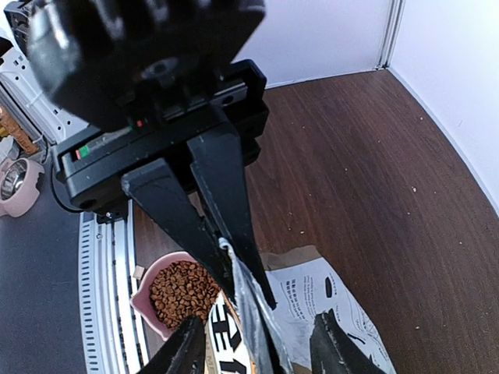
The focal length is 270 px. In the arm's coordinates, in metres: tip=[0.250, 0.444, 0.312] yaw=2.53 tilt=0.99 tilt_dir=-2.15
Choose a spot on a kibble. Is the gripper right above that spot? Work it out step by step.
Kibble: at (184, 291)
Going straight down, the gripper lands at: (257, 326)
Error right in the image ≈ -0.113 m
Error up in the image ≈ 0.058 m
Image right, in the arm's axes = (cos(yaw), sin(yaw)) = (cos(2.53), sin(2.53)) = (-0.819, 0.574)
Image up, in the arm's axes = (-sin(yaw), cos(yaw)) = (-0.574, -0.819)
Move = error right × image right + error up × image up = -0.113 × (-0.819, 0.574) + 0.058 × (-0.574, -0.819) = (0.059, -0.112) m
New position = tip + move = (0.250, 0.444) + (0.059, -0.112) = (0.309, 0.332) m
Distance to move = √(0.059² + (-0.112)²) = 0.127 m
Lined up (within 0.02 m)? 0.127 ≥ 0.02, so no
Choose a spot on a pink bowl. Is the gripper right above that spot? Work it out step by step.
Pink bowl: at (141, 303)
Going straight down, the gripper lands at: (257, 326)
Error right in the image ≈ -0.174 m
Error up in the image ≈ 0.036 m
Image right, in the arm's axes = (cos(yaw), sin(yaw)) = (cos(2.53), sin(2.53)) = (-0.819, 0.574)
Image up, in the arm's axes = (-sin(yaw), cos(yaw)) = (-0.574, -0.819)
Move = error right × image right + error up × image up = -0.174 × (-0.819, 0.574) + 0.036 × (-0.574, -0.819) = (0.122, -0.129) m
New position = tip + move = (0.250, 0.444) + (0.122, -0.129) = (0.372, 0.315) m
Distance to move = √(0.122² + (-0.129)²) = 0.178 m
Lined up (within 0.02 m)? 0.178 ≥ 0.02, so no
